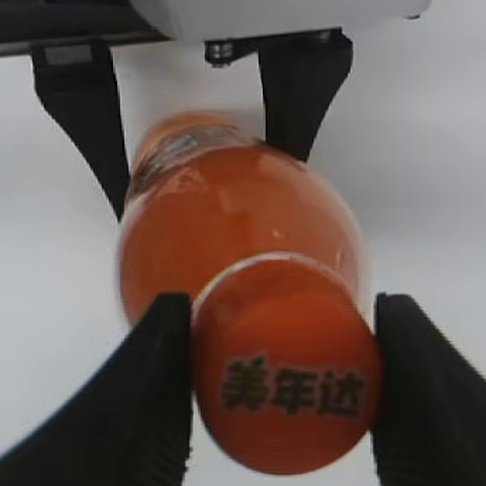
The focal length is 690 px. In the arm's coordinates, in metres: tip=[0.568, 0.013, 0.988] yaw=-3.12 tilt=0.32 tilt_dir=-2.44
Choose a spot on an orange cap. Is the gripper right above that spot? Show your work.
Orange cap: pixel (287, 384)
Going straight down, the gripper lands at: (286, 351)
Error right in the image ≈ -0.004 m
Error up in the image ≈ 0.002 m
Image right, in the arm's axes = (cos(yaw), sin(yaw)) = (cos(-3.12), sin(-3.12)) = (-1.000, -0.022)
Image up, in the arm's axes = (-sin(yaw), cos(yaw)) = (0.022, -1.000)
Move = error right × image right + error up × image up = -0.004 × (-1.000, -0.022) + 0.002 × (0.022, -1.000) = (0.004, -0.002) m
Goal = tip + move = (0.568, 0.013) + (0.004, -0.002) = (0.572, 0.011) m
Length of the move = √(0.004² + (-0.002)²) = 0.004 m
Lined up (within 0.02 m)? 0.004 < 0.02, so yes
